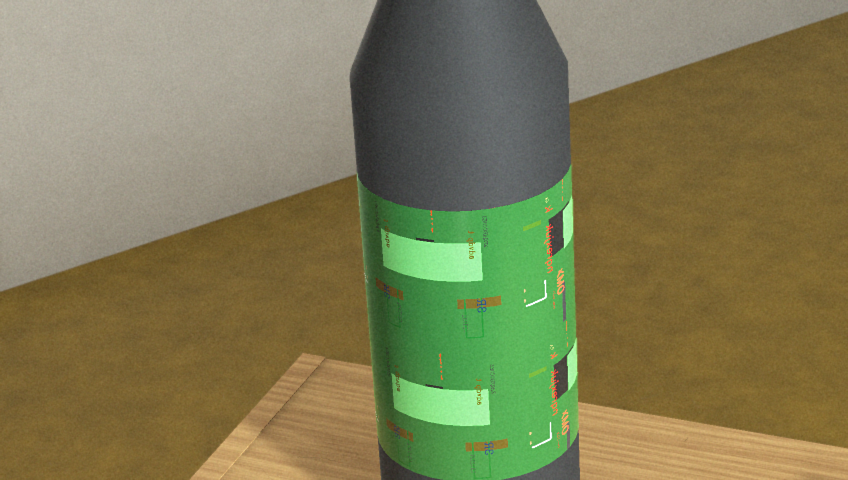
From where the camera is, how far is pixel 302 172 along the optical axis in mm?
4313

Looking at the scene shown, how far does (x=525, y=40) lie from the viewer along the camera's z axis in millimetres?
743

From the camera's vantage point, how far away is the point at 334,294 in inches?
155.67

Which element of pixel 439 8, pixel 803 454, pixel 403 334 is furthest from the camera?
pixel 803 454

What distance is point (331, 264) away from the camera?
405.5 cm

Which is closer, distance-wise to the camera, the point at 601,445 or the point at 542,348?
the point at 542,348

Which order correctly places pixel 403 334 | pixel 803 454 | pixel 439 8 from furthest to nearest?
pixel 803 454 → pixel 403 334 → pixel 439 8

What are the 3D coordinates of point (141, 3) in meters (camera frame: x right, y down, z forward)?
(-0.506, -0.424, 3.979)

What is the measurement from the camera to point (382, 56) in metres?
0.75

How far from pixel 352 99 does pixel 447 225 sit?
5.5cm

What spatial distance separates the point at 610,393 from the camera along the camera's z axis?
3606mm

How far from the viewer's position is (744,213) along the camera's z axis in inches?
163.06

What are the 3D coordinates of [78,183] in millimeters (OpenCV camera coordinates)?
(-629, -103, 4043)

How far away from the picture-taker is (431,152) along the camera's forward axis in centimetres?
74.4

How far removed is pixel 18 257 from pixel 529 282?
3348 millimetres

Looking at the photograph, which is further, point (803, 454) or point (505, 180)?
point (803, 454)

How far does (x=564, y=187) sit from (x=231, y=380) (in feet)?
9.75

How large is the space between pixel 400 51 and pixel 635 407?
2.86 meters

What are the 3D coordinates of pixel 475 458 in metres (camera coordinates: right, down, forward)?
(0.019, 0.079, 0.799)

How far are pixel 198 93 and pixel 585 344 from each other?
2.957ft

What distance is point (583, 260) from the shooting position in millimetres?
4014
